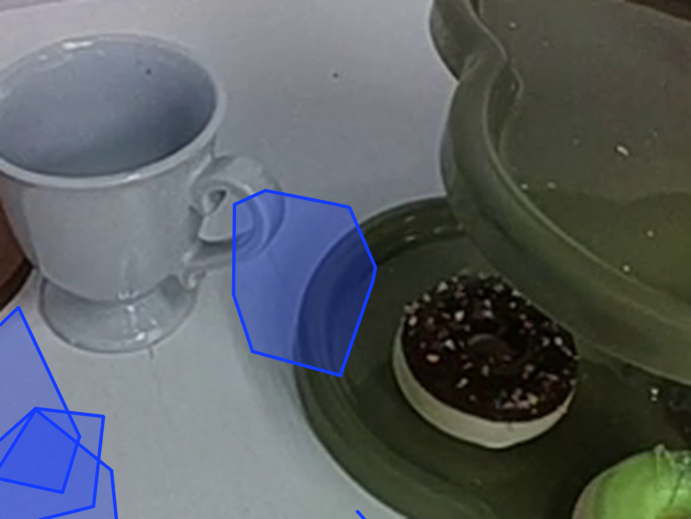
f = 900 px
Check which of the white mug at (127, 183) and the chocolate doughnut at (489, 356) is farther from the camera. The chocolate doughnut.
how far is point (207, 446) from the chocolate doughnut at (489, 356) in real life Approximately 107 mm.
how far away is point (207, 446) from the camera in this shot Approximately 316 mm.
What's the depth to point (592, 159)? Approximately 238 mm.
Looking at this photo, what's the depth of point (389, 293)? Approximately 363 mm.
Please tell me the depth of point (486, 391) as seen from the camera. Approximately 307 mm.
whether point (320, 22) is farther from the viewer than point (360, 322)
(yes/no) Yes.
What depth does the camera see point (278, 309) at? Approximately 364 mm.
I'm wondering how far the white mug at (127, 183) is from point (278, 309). Approximately 109 mm.
